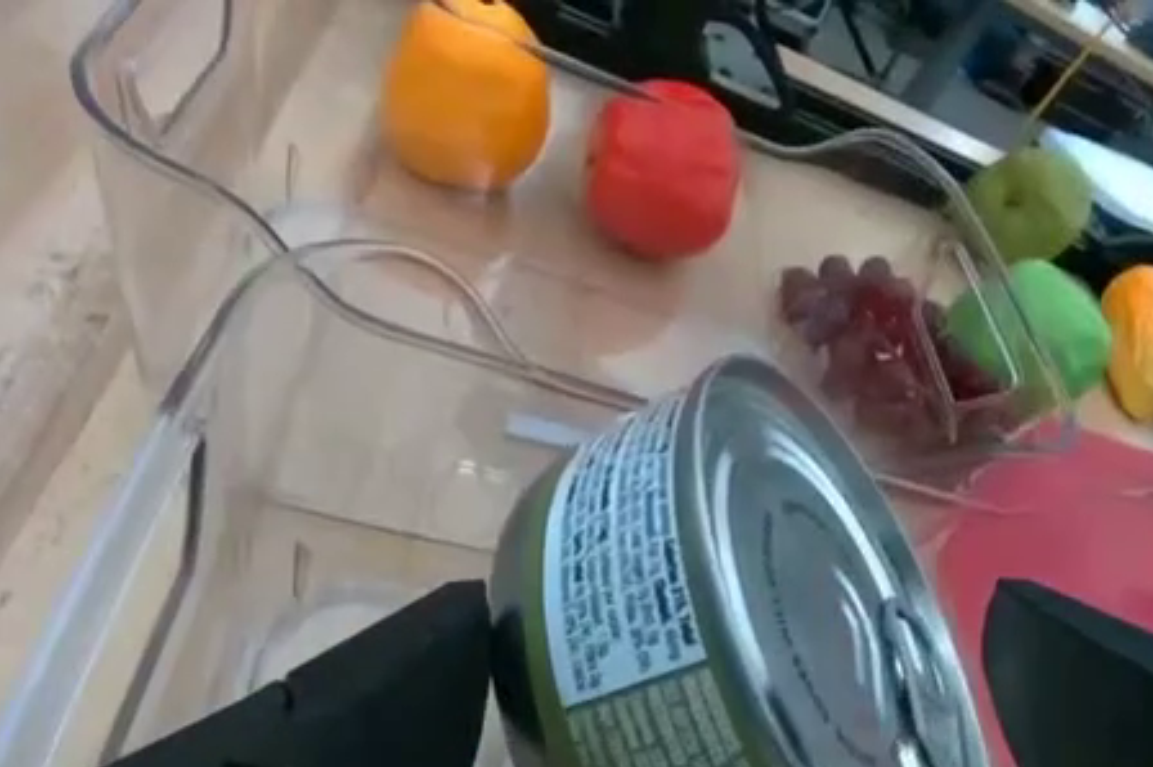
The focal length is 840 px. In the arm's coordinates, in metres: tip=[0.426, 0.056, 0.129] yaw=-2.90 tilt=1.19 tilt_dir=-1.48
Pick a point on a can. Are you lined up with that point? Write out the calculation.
Can: pixel (732, 685)
Where the gripper would land if lowered vertically: (736, 607)
Error right in the picture ≈ -0.009 m
Error up in the picture ≈ -0.023 m
Picture right, in the arm's axes = (cos(yaw), sin(yaw)) = (cos(-2.90), sin(-2.90)) = (-0.971, -0.239)
Picture up, in the arm's axes = (-sin(yaw), cos(yaw)) = (0.239, -0.971)
Move = error right × picture right + error up × picture up = -0.009 × (-0.971, -0.239) + (-0.023) × (0.239, -0.971) = (0.003, 0.024) m
Target = tip + move = (0.426, 0.056) + (0.003, 0.024) = (0.429, 0.080) m
Length of the move = √(0.003² + 0.024²) = 0.024 m
Lined up (within 0.02 m)? 0.024 ≥ 0.02, so no
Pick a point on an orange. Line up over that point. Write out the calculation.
Orange: pixel (469, 81)
Where the gripper would land if lowered vertically: (736, 607)
Error right in the picture ≈ -0.067 m
Error up in the picture ≈ 0.271 m
Picture right, in the arm's axes = (cos(yaw), sin(yaw)) = (cos(-2.90), sin(-2.90)) = (-0.971, -0.239)
Picture up, in the arm's axes = (-sin(yaw), cos(yaw)) = (0.239, -0.971)
Move = error right × picture right + error up × picture up = -0.067 × (-0.971, -0.239) + 0.271 × (0.239, -0.971) = (0.130, -0.247) m
Target = tip + move = (0.426, 0.056) + (0.130, -0.247) = (0.556, -0.191) m
Length of the move = √(0.130² + (-0.247)²) = 0.279 m
Already lined up (within 0.02 m)? 0.279 ≥ 0.02, so no
